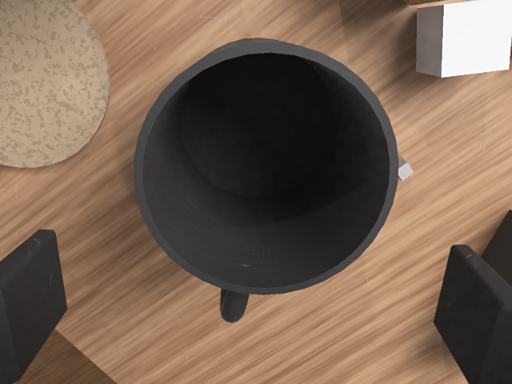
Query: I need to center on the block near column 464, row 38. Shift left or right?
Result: Right.
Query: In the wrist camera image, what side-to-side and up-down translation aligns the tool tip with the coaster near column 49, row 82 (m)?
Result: 0.106 m left, 0.030 m up.
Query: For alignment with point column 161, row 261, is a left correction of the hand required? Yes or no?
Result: Yes.
